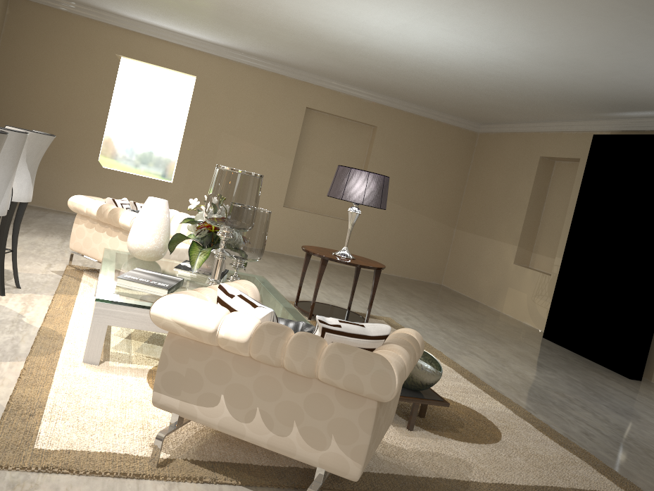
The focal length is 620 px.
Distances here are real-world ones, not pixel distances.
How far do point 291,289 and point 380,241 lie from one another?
3038 mm

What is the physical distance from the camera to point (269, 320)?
2.07 metres

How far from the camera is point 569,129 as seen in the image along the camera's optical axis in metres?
7.00

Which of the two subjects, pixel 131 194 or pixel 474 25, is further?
pixel 131 194

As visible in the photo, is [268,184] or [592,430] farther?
[268,184]

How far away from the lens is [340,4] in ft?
15.1

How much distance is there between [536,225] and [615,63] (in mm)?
3328

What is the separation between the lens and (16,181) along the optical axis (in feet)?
11.2

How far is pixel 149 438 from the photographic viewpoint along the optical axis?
2234 millimetres

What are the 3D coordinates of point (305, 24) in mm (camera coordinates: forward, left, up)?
(5460, 195, 1974)

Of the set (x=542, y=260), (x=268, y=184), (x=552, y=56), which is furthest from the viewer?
(x=268, y=184)

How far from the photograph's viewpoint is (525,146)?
306 inches

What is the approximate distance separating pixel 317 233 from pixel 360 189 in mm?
3741

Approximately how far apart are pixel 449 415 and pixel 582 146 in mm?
4601

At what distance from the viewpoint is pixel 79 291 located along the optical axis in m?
3.94

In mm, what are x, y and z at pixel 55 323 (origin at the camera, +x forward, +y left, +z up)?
(3214, 1388, -398)

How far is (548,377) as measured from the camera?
4750 mm

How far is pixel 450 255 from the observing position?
897 centimetres

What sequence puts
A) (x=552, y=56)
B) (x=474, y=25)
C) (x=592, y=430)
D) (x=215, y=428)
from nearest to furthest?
(x=215, y=428)
(x=592, y=430)
(x=474, y=25)
(x=552, y=56)

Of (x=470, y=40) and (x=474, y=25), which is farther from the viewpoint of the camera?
(x=470, y=40)

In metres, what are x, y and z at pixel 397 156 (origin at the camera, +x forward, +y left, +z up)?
(8.51, -0.97, 1.23)

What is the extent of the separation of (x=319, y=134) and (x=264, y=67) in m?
1.16

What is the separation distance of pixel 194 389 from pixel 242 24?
4.78m
